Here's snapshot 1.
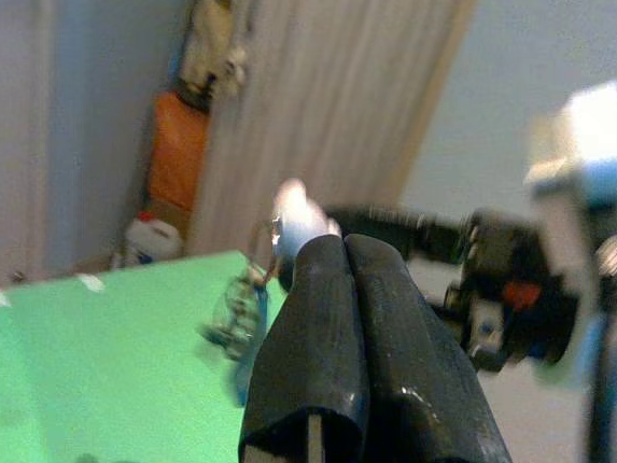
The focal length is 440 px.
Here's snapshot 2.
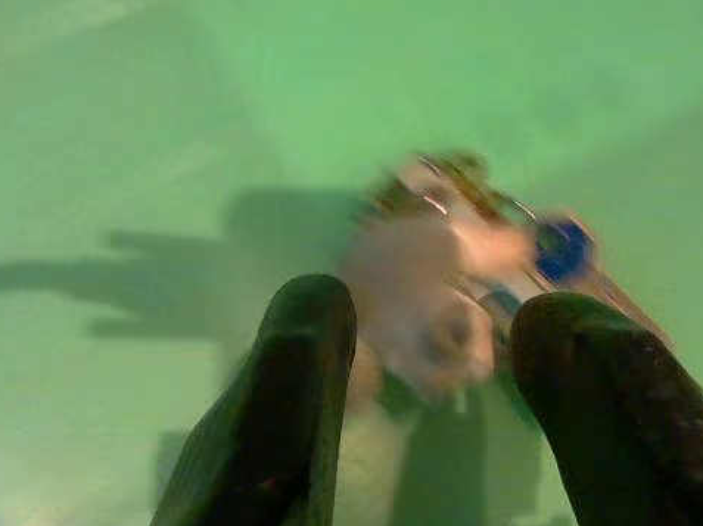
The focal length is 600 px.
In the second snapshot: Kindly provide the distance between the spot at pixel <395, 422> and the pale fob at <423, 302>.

0.026 metres

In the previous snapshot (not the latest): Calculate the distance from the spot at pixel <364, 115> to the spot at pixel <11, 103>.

0.685 metres

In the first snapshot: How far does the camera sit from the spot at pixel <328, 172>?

0.952 metres

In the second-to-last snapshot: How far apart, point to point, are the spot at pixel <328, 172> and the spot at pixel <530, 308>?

0.818 metres

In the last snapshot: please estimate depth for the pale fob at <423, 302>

0.118 metres

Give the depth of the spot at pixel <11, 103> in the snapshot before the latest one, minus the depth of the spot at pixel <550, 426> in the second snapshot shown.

0.738 metres

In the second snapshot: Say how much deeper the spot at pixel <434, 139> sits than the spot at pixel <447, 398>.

0.035 metres

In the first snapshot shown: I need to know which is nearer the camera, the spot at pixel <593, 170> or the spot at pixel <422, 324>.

the spot at pixel <422, 324>

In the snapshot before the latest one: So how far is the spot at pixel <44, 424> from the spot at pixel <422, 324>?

0.396 metres

